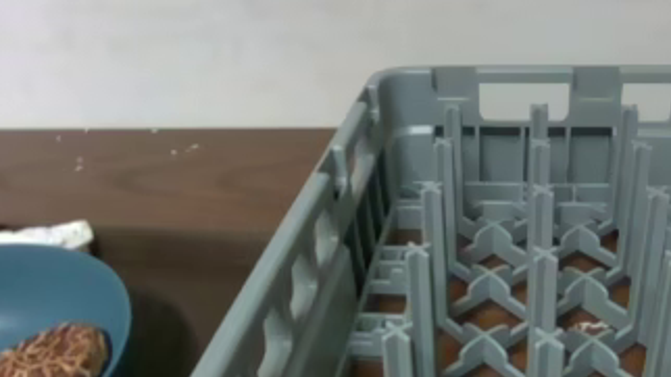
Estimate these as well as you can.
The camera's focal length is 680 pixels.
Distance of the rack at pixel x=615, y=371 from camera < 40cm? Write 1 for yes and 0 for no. 1
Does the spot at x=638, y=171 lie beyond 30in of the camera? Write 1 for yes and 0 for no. 0
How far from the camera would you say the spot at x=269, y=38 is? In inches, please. 24.3in
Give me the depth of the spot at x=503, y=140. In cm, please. 47.0cm
